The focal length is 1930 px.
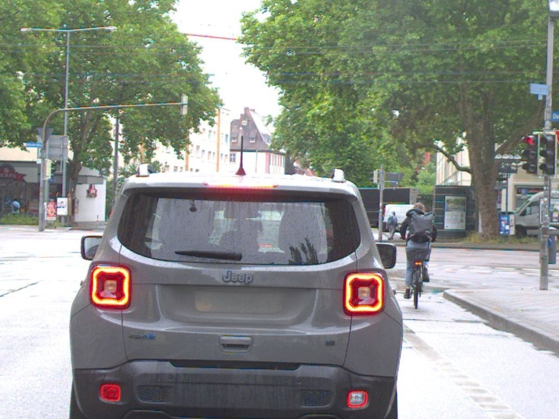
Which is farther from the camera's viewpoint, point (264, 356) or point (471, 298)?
point (471, 298)

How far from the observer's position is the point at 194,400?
9.77 m

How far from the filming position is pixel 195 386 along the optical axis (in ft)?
32.1

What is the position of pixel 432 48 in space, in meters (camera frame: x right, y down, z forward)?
(6.29, -6.58, 79.66)

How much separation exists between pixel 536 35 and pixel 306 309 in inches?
2791

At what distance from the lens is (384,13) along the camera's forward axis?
79854 millimetres

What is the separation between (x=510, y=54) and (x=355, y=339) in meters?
70.2

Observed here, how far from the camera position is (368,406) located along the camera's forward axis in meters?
9.92

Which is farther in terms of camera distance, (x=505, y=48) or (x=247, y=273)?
(x=505, y=48)

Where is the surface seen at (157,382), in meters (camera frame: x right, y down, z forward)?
(-0.62, 0.87, 9.84)

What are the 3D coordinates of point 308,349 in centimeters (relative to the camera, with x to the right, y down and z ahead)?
(15, 71, 984)

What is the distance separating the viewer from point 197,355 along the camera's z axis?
9.82m

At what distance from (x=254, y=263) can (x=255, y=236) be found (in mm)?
144

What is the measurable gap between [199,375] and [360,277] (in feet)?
3.17

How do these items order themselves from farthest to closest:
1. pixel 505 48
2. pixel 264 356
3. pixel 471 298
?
pixel 505 48 → pixel 471 298 → pixel 264 356

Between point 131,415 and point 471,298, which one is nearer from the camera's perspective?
point 131,415

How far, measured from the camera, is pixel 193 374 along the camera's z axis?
9.86 m

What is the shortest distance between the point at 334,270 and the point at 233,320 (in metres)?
0.58

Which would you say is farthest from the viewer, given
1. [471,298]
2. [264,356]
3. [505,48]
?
[505,48]

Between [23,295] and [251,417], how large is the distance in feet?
69.6

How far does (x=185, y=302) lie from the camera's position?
9.89 meters

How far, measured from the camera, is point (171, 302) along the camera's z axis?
9.88 m

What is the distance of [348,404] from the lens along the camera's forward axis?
9.90 meters
